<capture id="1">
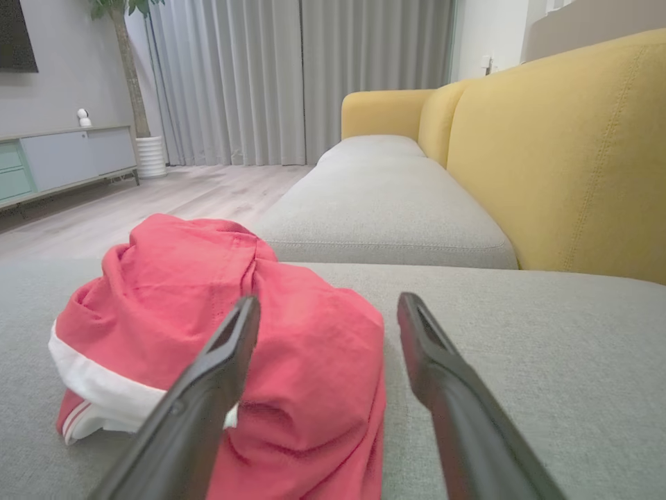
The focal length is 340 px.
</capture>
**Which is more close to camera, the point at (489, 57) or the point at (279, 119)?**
The point at (489, 57)

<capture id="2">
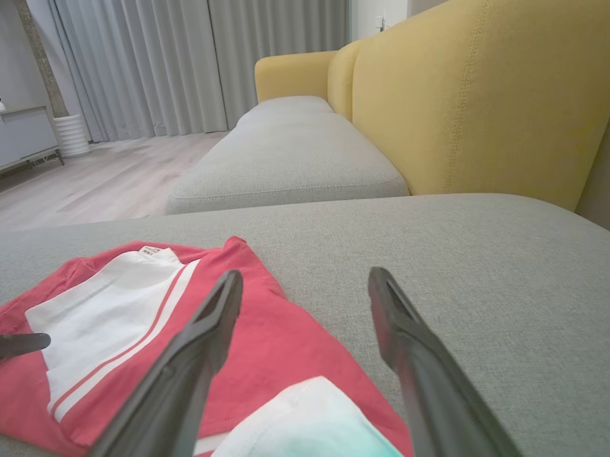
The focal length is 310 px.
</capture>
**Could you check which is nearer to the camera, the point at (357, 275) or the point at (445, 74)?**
The point at (357, 275)

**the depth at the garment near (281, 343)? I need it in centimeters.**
19.8 centimetres

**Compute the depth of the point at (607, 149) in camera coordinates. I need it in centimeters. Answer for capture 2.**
58.2 centimetres

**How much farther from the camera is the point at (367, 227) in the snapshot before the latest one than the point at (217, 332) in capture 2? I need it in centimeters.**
61.8 centimetres

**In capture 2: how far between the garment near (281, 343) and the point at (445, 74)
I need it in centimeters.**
59.7 centimetres

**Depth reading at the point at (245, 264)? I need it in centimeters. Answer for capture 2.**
28.1 centimetres

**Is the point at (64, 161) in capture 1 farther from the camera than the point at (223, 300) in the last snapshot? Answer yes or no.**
Yes

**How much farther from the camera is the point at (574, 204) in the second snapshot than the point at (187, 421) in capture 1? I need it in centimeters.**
57.7 centimetres

